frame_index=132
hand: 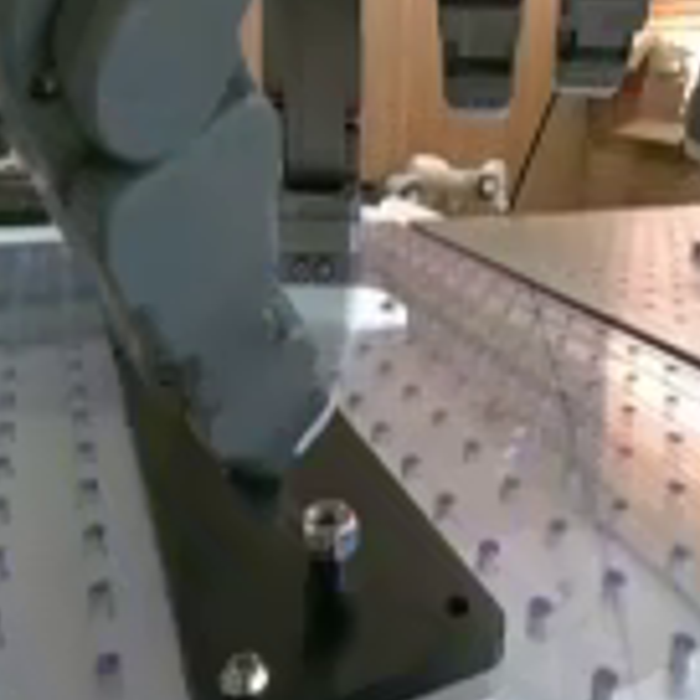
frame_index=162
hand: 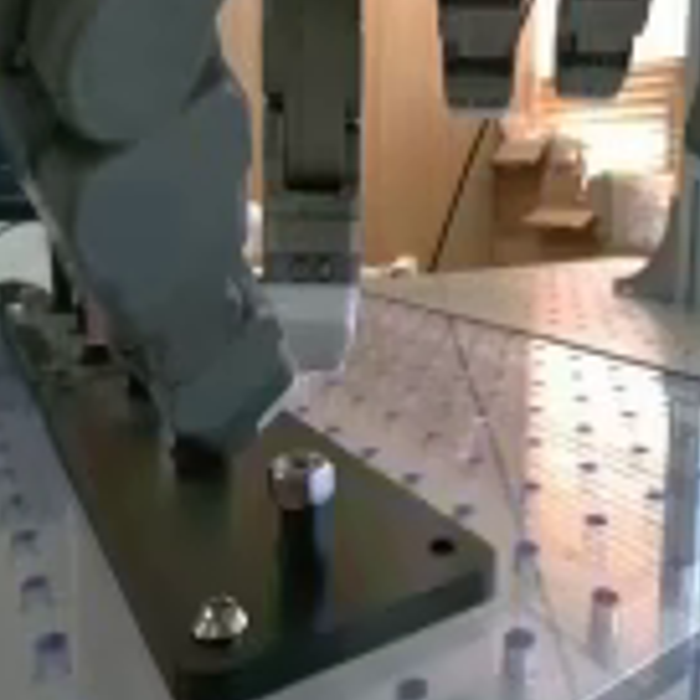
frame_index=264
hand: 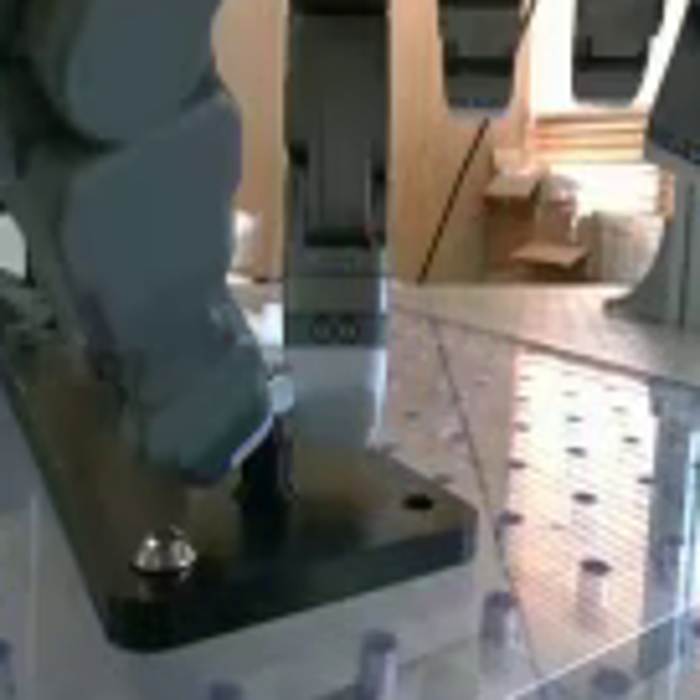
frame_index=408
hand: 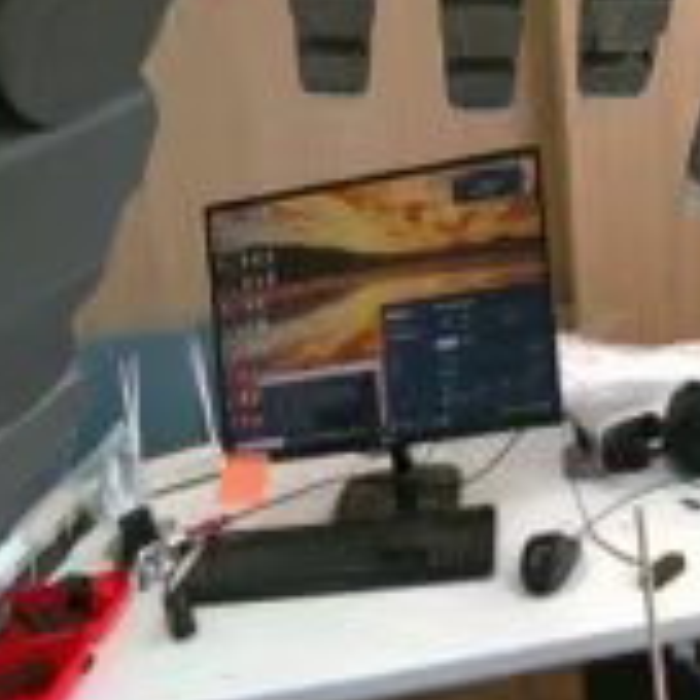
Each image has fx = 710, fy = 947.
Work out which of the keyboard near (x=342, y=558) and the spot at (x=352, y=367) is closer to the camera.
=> It's the keyboard near (x=342, y=558).
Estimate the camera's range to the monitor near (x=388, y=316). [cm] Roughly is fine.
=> I'd estimate 108 cm.
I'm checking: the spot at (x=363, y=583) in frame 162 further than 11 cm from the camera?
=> Yes
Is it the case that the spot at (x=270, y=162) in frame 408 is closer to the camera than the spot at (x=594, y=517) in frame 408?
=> No
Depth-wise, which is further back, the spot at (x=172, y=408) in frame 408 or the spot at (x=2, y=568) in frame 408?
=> The spot at (x=172, y=408) in frame 408 is deeper.
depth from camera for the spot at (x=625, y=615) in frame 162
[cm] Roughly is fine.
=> Roughly 14 cm from the viewpoint.
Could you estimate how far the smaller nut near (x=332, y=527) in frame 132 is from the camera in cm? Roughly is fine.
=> The smaller nut near (x=332, y=527) in frame 132 sits about 16 cm away.
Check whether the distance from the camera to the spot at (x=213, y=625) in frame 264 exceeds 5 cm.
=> Yes
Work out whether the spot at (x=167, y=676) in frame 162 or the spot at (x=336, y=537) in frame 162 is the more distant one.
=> The spot at (x=336, y=537) in frame 162 is the more distant one.
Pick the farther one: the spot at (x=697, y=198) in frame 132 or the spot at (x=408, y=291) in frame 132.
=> The spot at (x=697, y=198) in frame 132 is further away.
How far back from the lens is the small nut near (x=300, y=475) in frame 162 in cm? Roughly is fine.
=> Close to 15 cm.
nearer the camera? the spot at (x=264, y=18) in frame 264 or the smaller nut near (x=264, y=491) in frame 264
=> It looks like the smaller nut near (x=264, y=491) in frame 264 is nearer.
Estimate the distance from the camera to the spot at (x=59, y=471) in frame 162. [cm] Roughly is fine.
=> It's 22 cm away.
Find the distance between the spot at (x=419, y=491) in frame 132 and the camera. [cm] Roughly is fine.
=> It's about 22 cm away.
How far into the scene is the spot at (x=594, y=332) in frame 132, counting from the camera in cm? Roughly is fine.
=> The camera is 35 cm from the spot at (x=594, y=332) in frame 132.
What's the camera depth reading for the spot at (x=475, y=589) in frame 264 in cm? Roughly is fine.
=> The depth is 12 cm.
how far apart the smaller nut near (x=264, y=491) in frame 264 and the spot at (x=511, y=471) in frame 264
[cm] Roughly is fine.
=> About 7 cm, straight-line.
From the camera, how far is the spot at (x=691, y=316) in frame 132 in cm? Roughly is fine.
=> It's roughly 38 cm from the lens.
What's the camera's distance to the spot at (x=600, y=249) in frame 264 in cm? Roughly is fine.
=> 292 cm.
